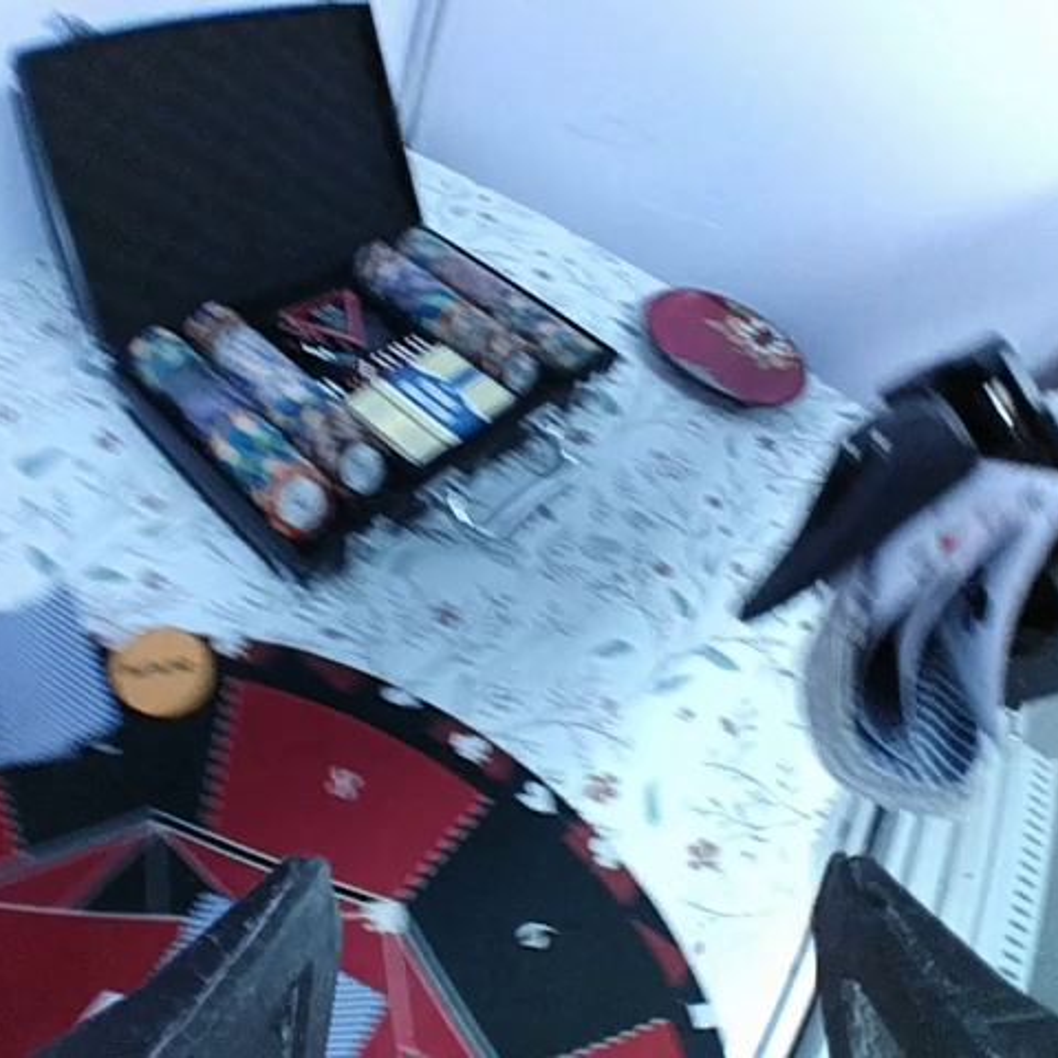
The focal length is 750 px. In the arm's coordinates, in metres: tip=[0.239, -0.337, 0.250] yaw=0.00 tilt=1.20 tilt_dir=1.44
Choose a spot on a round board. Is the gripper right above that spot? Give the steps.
Round board: at (36, 887)
Spot straight below the gripper: (403, 1011)
Offset right in the picture ≈ -0.166 m
Offset up in the picture ≈ 0.019 m
Picture right, in the arm's axes = (cos(yaw), sin(yaw)) = (cos(0.00), sin(0.00)) = (1.000, 0.000)
Picture up, in the arm's axes = (-sin(yaw), cos(yaw)) = (0.000, 1.000)
Move = offset right × picture right + offset up × picture up = -0.166 × (1.000, 0.000) + 0.019 × (0.000, 1.000) = (-0.166, 0.019) m
Target = tip + move = (0.239, -0.337) + (-0.166, 0.019) = (0.073, -0.318) m
Distance to move = √((-0.166)² + 0.019²) = 0.167 m
Lined up (within 0.02 m)? 0.167 ≥ 0.02, so no
